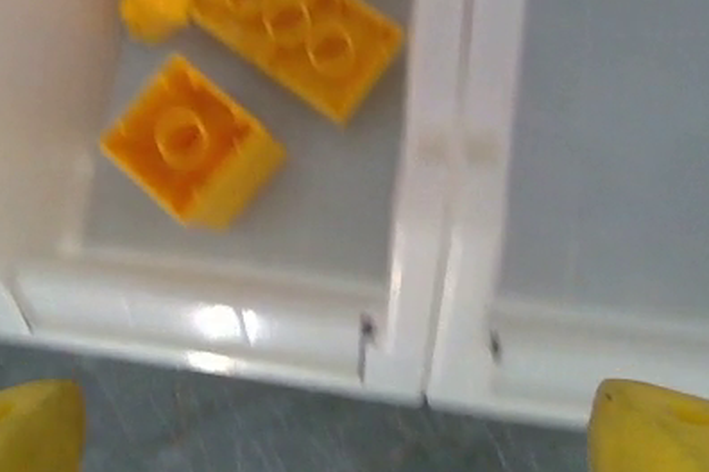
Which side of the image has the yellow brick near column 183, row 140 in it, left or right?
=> Left
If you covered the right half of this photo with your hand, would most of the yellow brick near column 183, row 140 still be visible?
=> Yes
